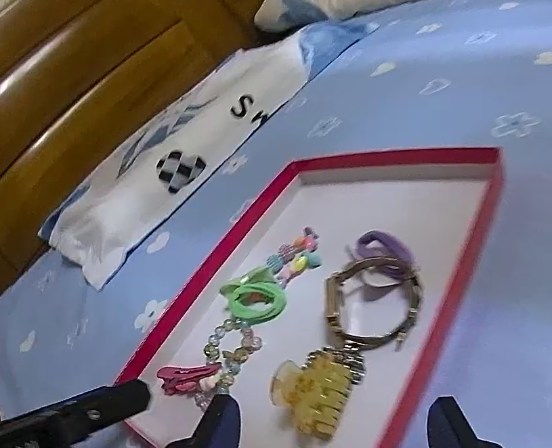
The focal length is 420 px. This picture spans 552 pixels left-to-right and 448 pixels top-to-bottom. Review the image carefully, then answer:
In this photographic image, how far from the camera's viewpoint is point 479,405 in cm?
16.6

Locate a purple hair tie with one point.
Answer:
(386,248)

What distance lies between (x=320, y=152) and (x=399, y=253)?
0.227m

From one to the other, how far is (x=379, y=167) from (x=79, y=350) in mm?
373

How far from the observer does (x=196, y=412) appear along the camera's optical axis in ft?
0.853

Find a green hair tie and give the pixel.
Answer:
(254, 302)

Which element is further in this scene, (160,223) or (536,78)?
(160,223)

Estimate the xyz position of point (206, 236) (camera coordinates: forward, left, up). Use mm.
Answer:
(467, 78, -13)

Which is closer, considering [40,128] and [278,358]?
[278,358]

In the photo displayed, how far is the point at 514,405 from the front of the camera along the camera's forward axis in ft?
0.511

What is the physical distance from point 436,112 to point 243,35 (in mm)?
846

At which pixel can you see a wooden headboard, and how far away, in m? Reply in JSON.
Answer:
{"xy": [51, 103], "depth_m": 0.825}

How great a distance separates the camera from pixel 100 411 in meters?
0.179

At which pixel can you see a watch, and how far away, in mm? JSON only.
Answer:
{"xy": [372, 306], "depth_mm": 255}

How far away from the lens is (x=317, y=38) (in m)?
0.753

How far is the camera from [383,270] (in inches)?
10.25

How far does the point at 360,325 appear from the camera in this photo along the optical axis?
0.814 ft

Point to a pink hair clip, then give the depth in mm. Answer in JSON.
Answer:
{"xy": [186, 377], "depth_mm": 275}

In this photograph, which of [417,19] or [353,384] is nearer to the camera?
[353,384]

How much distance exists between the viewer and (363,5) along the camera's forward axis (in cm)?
90.2

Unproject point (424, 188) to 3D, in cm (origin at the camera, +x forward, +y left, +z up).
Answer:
(32.1, -11.8, 3.1)

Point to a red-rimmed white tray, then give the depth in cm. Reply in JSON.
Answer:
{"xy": [464, 279], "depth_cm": 22.0}

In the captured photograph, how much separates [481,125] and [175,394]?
1.144 feet
